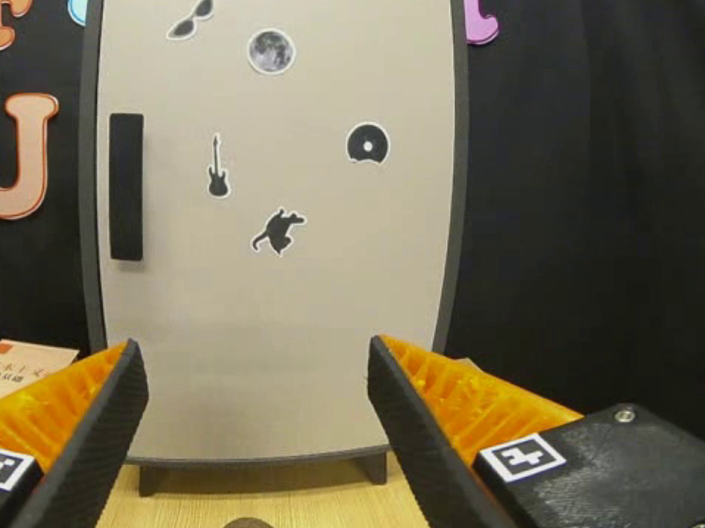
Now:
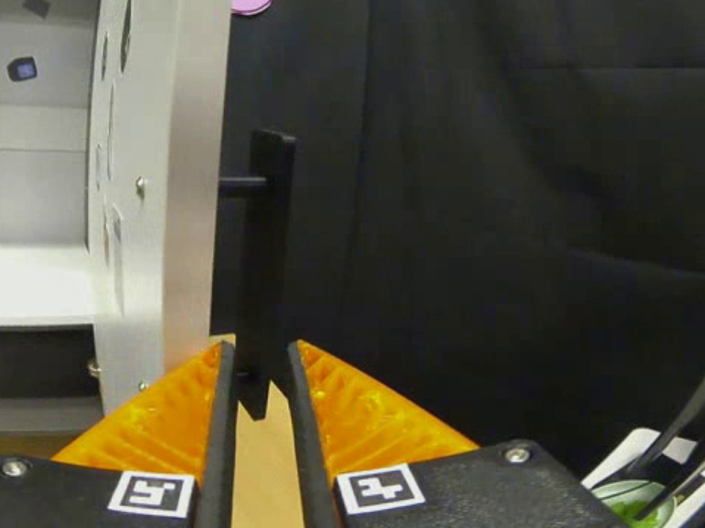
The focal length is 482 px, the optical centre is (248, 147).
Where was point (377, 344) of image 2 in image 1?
[600, 362]
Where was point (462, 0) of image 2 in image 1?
[666, 15]
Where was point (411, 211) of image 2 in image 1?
[639, 226]
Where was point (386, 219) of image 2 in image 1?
[616, 236]
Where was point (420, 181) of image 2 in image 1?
[647, 196]
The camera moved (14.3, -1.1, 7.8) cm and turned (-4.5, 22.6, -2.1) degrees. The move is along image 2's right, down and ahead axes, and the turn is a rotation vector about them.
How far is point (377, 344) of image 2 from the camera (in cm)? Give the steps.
In image 1: (600, 362)
Lens distortion: too large to triangulate
Estimated depth: about 120.1 cm
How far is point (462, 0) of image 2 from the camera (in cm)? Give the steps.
In image 1: (666, 15)
Lens distortion: too large to triangulate
Estimated depth: about 103.5 cm
